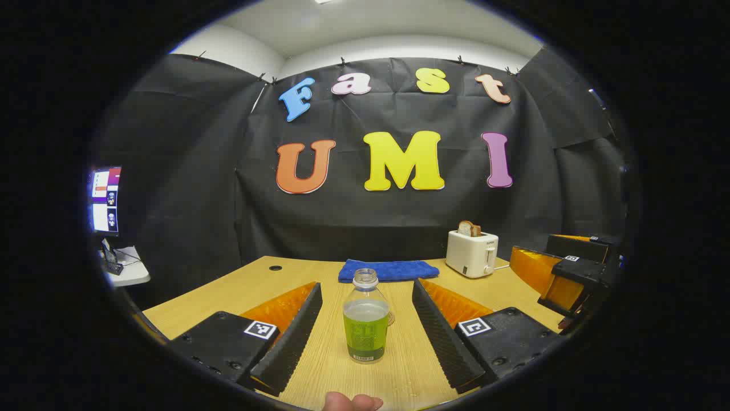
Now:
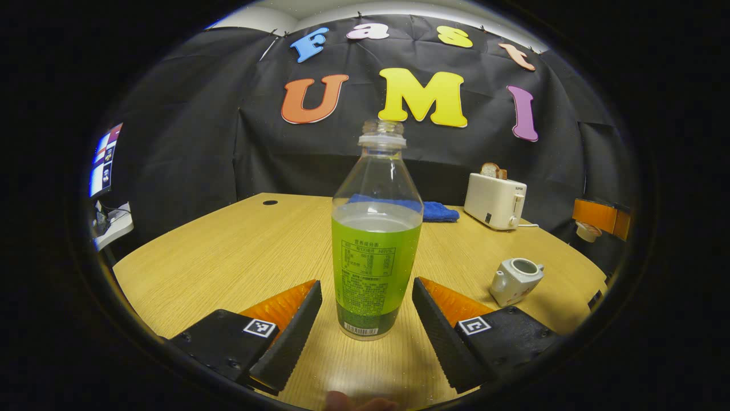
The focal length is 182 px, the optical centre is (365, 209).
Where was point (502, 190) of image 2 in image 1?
[475, 247]
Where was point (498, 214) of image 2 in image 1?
[473, 267]
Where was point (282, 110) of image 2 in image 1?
[277, 177]
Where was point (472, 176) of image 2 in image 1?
[450, 234]
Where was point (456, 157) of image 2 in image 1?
[435, 219]
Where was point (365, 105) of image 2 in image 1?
[352, 174]
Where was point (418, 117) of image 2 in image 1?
[400, 185]
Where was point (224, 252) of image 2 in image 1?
hidden
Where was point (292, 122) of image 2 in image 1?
[287, 191]
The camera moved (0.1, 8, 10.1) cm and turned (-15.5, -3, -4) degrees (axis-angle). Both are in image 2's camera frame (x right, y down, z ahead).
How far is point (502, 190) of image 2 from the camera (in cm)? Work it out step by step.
Same point in image 1: (475, 247)
Lens distortion: too large to triangulate
Depth ≈ 36.2 cm
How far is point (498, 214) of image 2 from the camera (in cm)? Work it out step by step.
Same point in image 1: (473, 267)
Lens distortion: too large to triangulate
Depth ≈ 38.2 cm
